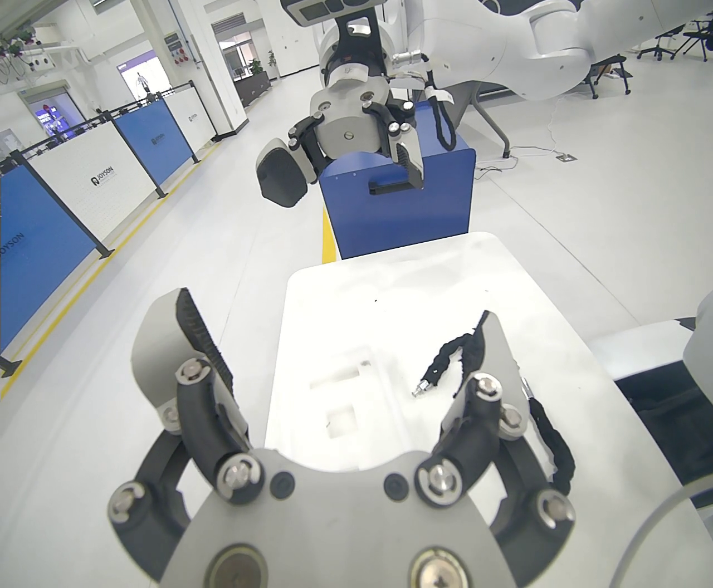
How far does the point at x=502, y=172 lie from the point of view of this shot?
Answer: 2.13 m.
Need depth of the point at x=579, y=118 from the camera.
Answer: 2.53 m.
Find the distance between the point at x=201, y=387 and the point at x=237, y=168.
Answer: 4.40 m.
From the camera's point of view, is the point at x=99, y=187 or the point at x=429, y=449 farther away?
Answer: The point at x=99, y=187.
How far off is the point at x=201, y=387 from whoever took this picture?
Answer: 0.08 m.
Distance of the point at x=274, y=260 from the lens?
Answer: 1.99 m.
How far is the point at x=237, y=168 from me, looking through this camera?
Answer: 3.78 m.
